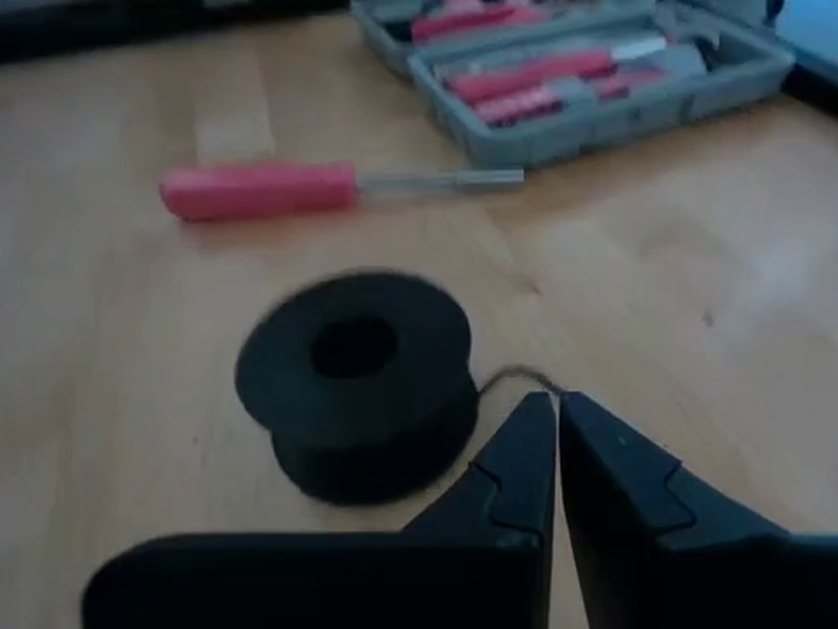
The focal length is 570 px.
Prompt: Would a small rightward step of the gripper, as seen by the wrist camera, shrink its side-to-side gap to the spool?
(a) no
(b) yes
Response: a

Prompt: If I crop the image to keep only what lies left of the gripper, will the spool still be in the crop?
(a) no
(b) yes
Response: b

